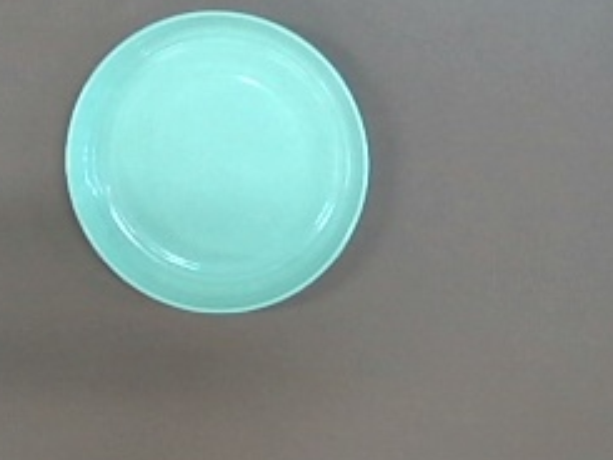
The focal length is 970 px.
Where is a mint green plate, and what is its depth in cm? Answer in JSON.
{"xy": [218, 161], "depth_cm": 65.4}
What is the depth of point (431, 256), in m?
0.666
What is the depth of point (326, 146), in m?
0.646
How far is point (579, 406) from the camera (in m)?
0.686
